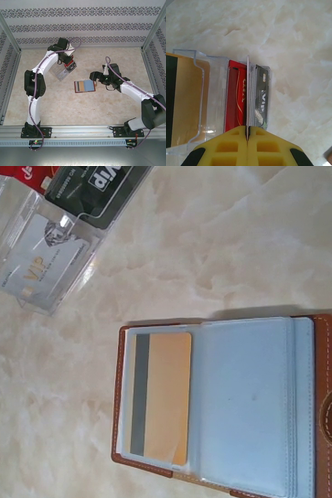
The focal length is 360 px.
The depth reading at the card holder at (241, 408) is 207 mm.
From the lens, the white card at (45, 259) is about 328 mm away.
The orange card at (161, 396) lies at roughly 246 mm from the camera.
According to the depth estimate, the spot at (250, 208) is 231 mm from the camera.
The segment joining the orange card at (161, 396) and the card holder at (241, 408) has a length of 61 mm.
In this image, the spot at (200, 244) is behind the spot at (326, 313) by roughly 59 mm.
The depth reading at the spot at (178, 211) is 269 mm.
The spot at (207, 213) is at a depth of 252 mm.
